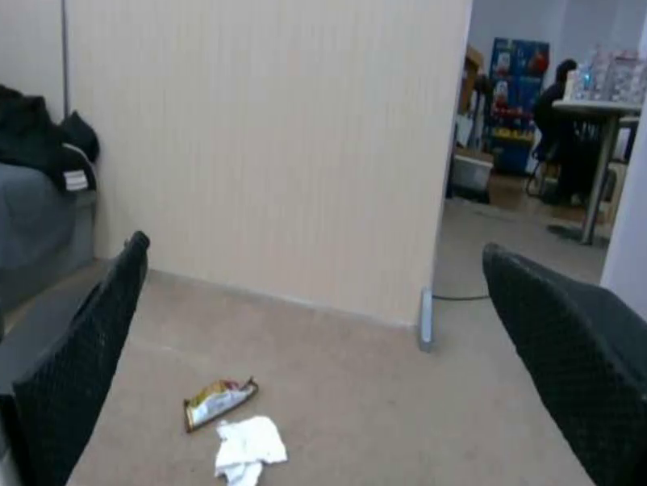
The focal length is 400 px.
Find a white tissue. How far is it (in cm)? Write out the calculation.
Position in the image: (251, 443)
Endpoints: (215, 474), (273, 424)
Size in pixels = sqrt((273 - 215)**2 + (474 - 424)**2) = 77 px
Real size ~ 15.6 cm
Depth = focal length * real size / size in pixels = 400 * 15.6 / 77 = 81.0 cm
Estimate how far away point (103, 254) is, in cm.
149.2
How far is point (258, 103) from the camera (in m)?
1.290
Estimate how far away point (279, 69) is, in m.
1.259
